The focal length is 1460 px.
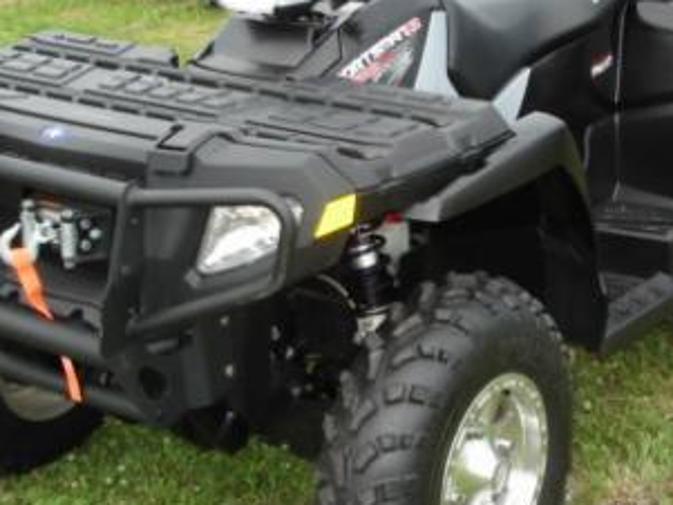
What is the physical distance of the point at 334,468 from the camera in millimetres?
2834

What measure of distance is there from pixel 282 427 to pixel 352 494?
1.22ft

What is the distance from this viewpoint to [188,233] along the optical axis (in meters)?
2.64

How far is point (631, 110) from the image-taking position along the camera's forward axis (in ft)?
13.4

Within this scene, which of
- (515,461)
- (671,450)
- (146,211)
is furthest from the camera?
(671,450)

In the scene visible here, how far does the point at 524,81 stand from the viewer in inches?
143

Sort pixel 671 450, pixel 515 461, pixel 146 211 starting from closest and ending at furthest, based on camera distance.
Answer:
pixel 146 211 → pixel 515 461 → pixel 671 450

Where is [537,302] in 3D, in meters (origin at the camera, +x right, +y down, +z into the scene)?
(0.43, 0.11, 3.15)

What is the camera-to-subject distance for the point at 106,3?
9234 mm

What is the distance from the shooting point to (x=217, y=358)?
111 inches

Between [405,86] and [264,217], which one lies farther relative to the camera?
[405,86]

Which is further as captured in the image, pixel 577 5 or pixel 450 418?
pixel 577 5

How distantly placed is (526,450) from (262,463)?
0.87 m

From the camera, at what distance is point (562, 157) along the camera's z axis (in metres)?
3.08

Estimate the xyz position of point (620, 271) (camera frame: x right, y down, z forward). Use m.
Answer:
(0.77, 0.05, 3.96)

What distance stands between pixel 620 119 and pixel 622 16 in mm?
290

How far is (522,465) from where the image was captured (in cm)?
318

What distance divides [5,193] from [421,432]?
98cm

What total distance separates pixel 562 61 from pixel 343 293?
1025mm

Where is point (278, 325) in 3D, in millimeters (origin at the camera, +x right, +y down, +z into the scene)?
(-124, 155, 3157)

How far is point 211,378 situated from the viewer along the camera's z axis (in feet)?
9.19

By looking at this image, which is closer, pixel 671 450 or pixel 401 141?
pixel 401 141

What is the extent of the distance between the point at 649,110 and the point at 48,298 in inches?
74.9
